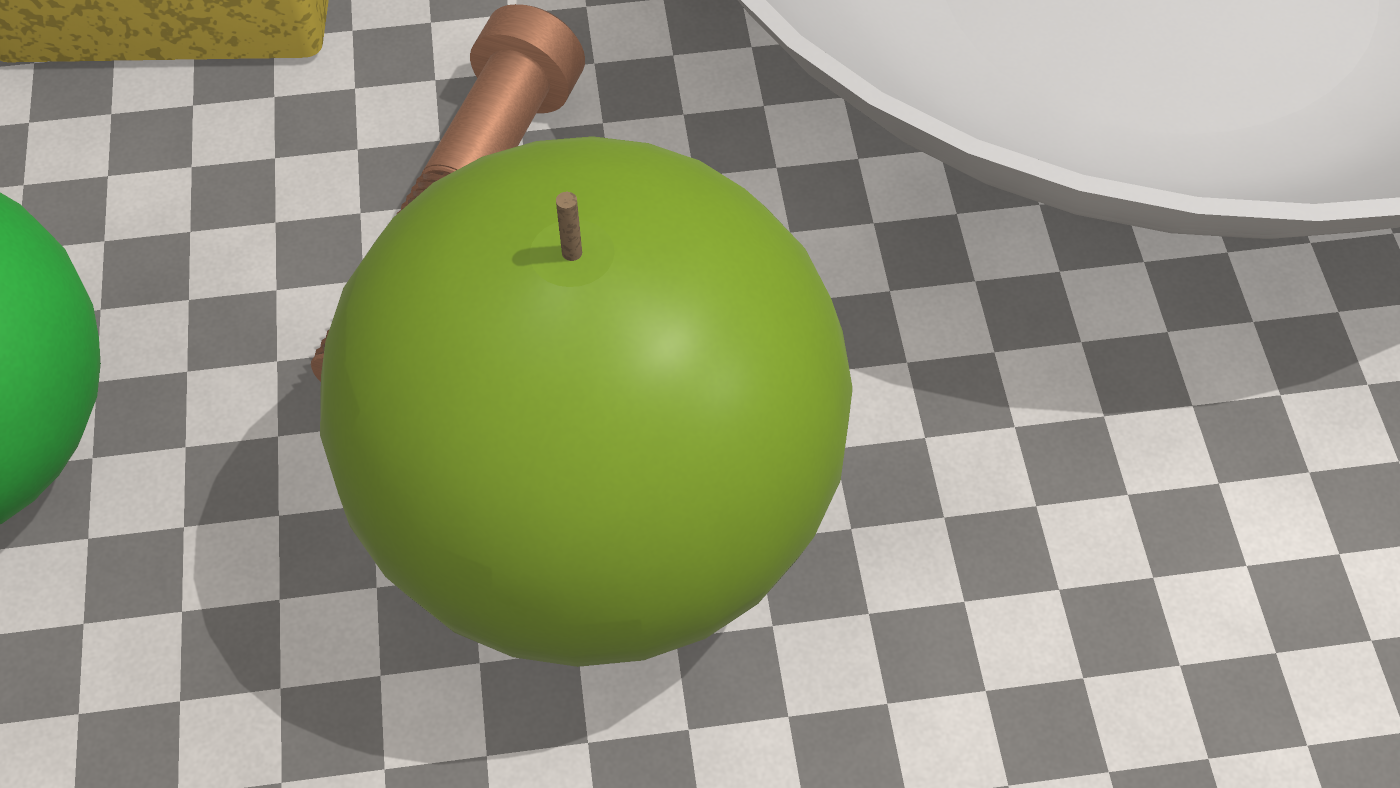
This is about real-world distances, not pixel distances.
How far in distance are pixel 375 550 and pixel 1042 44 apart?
16.1 centimetres

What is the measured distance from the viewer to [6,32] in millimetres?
320

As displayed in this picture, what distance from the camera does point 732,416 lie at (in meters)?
0.22

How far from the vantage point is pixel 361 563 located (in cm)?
27.3

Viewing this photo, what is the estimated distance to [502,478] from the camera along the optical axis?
0.21 m

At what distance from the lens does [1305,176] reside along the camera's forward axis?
0.30 metres

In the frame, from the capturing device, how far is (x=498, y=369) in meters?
0.21

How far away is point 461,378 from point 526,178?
30 mm

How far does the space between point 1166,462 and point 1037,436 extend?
2.0 centimetres

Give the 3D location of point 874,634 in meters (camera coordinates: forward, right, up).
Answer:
(0.266, 0.026, -0.035)

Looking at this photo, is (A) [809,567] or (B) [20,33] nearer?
(A) [809,567]

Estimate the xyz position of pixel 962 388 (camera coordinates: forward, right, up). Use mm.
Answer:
(289, 42, 1)

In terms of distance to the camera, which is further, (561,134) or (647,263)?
(561,134)

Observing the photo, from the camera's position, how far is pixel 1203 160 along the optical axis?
0.31m

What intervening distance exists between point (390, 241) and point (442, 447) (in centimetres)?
3.2

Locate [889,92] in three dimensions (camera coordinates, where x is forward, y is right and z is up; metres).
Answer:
(0.301, 0.032, 0.050)

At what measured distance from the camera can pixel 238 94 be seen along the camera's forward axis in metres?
0.32

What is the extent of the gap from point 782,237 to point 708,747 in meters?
0.07

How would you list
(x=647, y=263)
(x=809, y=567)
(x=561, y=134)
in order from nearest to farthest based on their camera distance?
(x=647, y=263) < (x=809, y=567) < (x=561, y=134)

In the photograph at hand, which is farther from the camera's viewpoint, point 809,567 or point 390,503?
point 809,567

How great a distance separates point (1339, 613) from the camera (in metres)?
0.27

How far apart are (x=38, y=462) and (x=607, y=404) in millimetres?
91

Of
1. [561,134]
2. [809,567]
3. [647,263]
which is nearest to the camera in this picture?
[647,263]
